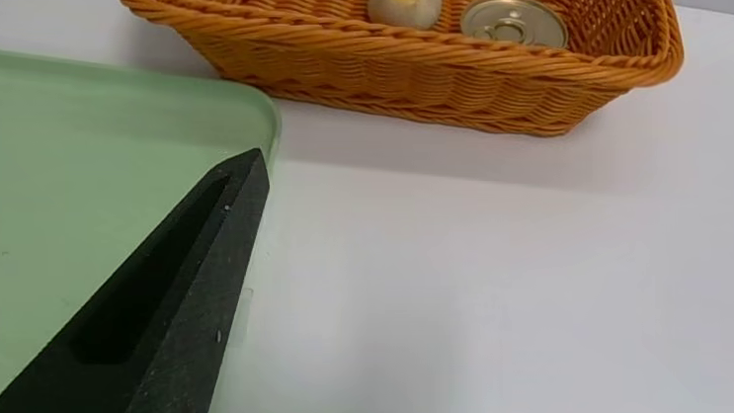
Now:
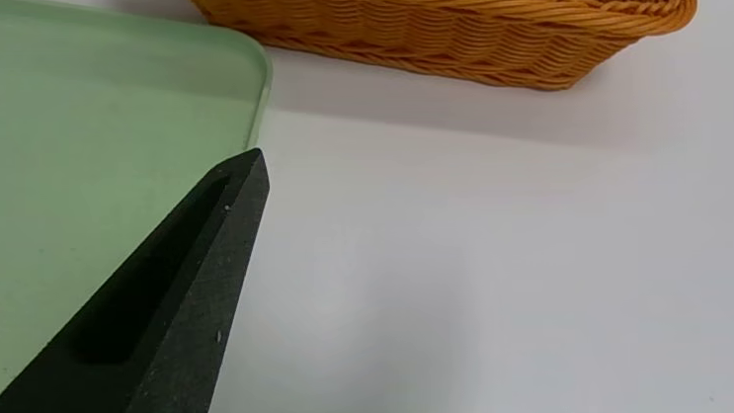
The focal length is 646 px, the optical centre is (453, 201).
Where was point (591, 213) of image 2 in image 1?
[587, 256]
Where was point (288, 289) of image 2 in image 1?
[298, 333]
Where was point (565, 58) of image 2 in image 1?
[560, 108]
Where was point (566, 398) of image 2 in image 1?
out of view
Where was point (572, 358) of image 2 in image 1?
[571, 397]
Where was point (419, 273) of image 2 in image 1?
[423, 316]
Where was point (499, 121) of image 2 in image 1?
[498, 167]
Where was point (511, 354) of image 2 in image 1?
[512, 394]
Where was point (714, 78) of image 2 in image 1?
[705, 121]
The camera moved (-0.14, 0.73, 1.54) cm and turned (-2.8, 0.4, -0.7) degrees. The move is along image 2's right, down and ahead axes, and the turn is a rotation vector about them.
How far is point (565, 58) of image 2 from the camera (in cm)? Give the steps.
Match in image 1: (560, 108)
Lens distortion: small
Corrected for the turn = (560, 108) rotated by (2.8, -0.4, 0.7) degrees = (558, 77)
Parallax in y = 77 - 58 = 19 px
Pixels from centre = 77 - 201 = -124 px
Depth = (focal length × move down - pixels from centre × move ahead) / parallax = (646 × 0.73 - (-124) × 1.54) / 19 = (471.58 - (-190.96)) / 19 = 662.54 / 19 = 34.9 cm
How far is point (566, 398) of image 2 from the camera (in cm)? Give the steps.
Match in image 1: out of view, so can't triangulate
Estimated depth ≈ 28.5 cm
